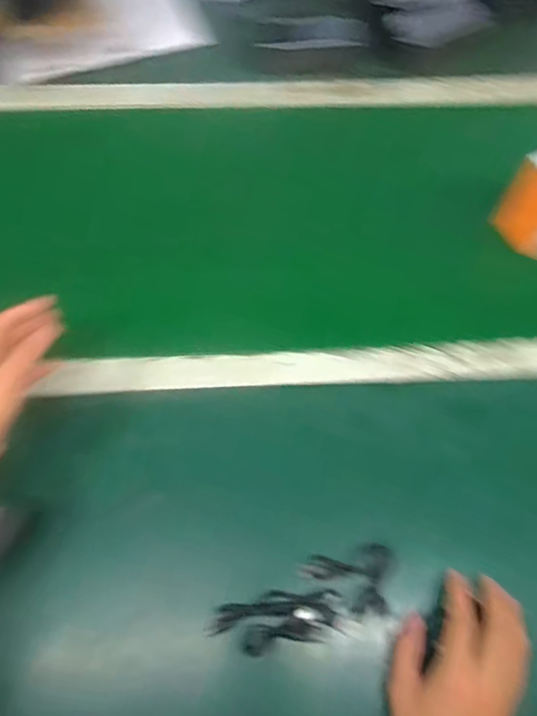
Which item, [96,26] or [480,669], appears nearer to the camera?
[480,669]

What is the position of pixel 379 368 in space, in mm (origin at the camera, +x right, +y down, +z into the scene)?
(123, 12, 582)

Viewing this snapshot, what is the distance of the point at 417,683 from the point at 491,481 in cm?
19.9

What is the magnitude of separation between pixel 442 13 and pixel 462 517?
70.3 cm

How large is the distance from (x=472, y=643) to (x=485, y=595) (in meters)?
0.047

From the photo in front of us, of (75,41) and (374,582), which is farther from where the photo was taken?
(75,41)

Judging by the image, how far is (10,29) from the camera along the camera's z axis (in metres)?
0.690

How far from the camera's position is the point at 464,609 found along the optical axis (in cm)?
45.9

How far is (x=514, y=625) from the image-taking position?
0.449 m

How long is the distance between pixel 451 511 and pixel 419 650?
5.35 inches

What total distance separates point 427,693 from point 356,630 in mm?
83

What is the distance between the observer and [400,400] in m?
0.566

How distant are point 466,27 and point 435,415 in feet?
1.957

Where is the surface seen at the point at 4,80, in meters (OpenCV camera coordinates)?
(-0.364, -0.382, 0.725)

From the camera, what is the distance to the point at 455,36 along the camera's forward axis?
769 mm

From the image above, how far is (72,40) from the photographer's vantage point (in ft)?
2.406

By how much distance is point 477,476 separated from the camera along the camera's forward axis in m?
0.529

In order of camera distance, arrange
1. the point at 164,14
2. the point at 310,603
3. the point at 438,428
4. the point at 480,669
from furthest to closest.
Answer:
the point at 164,14, the point at 438,428, the point at 310,603, the point at 480,669

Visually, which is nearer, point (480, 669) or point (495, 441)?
point (480, 669)

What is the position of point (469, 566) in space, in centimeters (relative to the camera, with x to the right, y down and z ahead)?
(20.3, 20.9, 52.9)

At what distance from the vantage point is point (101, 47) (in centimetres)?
76.6

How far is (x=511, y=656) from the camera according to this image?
1.428ft

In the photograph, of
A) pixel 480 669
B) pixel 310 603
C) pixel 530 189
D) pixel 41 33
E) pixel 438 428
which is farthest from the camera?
pixel 41 33
